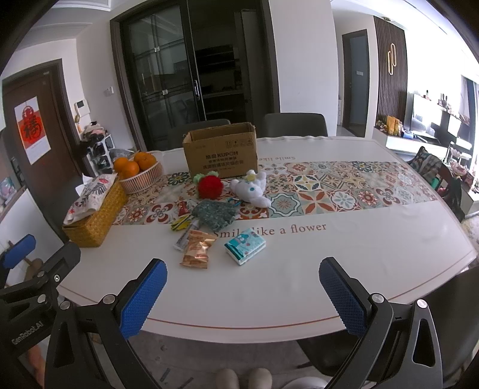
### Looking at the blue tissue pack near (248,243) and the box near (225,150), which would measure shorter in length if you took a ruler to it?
the blue tissue pack

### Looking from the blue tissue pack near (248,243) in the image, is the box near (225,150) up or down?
up

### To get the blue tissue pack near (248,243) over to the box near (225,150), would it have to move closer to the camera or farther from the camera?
farther

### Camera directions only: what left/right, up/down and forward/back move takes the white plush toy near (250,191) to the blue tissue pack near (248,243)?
0.8 cm left, 11.7 cm down, 11.1 cm back

